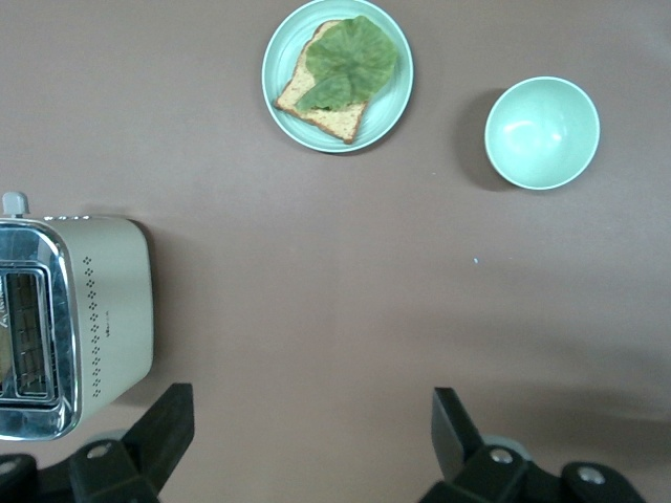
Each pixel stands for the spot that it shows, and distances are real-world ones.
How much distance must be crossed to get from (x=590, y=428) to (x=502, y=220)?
326 mm

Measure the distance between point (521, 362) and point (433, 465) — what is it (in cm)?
20.3

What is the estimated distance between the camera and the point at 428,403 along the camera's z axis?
593mm

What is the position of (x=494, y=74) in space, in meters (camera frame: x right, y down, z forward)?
(0.207, -0.242, 0.538)

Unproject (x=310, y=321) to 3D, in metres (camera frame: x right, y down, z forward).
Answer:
(-0.041, 0.095, 0.593)

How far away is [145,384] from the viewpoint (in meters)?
0.625

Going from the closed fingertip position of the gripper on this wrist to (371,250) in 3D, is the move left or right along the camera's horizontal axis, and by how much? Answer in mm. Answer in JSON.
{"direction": "right", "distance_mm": 57}

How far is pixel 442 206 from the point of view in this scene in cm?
56.1

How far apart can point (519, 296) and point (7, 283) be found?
62.5 cm

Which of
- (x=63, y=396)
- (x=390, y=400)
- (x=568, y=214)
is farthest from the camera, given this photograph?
(x=390, y=400)

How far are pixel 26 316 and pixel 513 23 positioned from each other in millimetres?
693

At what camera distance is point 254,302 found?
1.958 ft

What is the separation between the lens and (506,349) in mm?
575

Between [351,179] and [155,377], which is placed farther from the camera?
[155,377]

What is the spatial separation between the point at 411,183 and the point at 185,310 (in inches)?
14.95

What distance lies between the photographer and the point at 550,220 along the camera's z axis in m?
0.552

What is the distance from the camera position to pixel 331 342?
0.594m

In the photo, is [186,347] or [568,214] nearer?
[568,214]

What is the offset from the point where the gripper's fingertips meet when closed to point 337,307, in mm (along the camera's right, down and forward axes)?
(8, 12, 424)

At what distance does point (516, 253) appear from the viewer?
560 mm

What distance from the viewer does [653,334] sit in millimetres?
557

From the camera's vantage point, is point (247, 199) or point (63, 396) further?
point (247, 199)

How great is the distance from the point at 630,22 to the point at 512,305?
1.297 feet

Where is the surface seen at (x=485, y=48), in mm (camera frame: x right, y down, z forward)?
(195, -276, 536)

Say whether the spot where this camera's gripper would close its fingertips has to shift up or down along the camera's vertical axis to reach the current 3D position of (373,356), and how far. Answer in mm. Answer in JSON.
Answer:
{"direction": "down", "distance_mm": 84}

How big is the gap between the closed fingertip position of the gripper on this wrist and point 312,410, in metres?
0.476

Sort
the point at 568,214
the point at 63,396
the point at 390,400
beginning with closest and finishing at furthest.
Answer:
the point at 63,396 → the point at 568,214 → the point at 390,400
